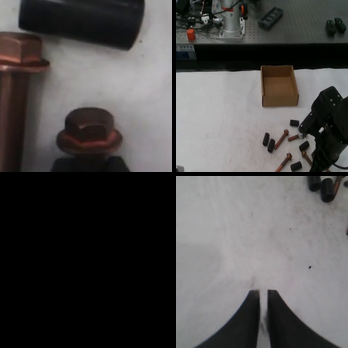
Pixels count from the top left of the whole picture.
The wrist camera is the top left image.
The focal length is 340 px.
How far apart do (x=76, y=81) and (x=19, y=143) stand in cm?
2.6

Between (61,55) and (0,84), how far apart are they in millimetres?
21

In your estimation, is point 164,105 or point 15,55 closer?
point 15,55

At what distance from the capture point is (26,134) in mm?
110

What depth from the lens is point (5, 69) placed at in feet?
0.30

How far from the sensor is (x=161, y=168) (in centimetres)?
12.1

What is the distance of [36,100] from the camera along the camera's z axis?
4.24 inches

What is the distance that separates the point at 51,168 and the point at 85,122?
0.084ft

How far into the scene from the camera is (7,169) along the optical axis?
102mm

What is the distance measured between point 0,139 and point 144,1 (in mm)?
56

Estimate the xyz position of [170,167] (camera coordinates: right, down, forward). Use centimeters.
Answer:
(3.0, 2.9, 12.1)

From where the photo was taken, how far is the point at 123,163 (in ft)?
0.35

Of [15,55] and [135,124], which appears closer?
[15,55]

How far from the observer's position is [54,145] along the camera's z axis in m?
0.11

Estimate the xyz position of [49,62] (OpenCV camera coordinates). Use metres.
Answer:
(-0.010, -0.007, 0.099)

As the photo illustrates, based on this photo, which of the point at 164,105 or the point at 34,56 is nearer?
the point at 34,56

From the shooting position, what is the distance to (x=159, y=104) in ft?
0.38

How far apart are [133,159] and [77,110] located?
0.092 ft

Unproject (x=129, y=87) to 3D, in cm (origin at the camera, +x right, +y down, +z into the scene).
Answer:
(1.4, 0.1, 11.2)

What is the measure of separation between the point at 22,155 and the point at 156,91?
48 millimetres

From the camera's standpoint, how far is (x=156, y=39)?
0.11m
